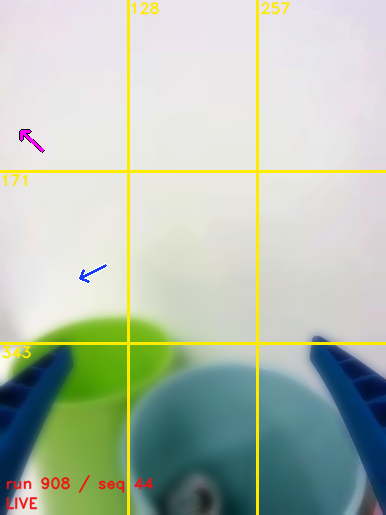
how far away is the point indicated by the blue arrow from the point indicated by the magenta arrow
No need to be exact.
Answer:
262mm or so.
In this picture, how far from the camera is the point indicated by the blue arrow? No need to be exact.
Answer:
Roughly 508mm from the viewpoint.
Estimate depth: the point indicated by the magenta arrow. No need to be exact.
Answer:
Depth: 519mm.
